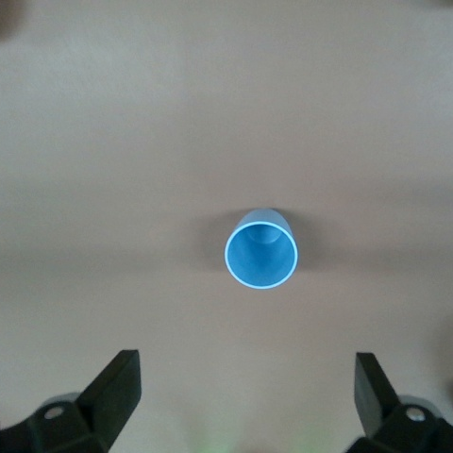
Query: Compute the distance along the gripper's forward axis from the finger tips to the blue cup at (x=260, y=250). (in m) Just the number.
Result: 0.319
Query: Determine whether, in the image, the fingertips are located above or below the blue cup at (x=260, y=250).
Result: below
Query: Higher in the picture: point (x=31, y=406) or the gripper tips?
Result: the gripper tips
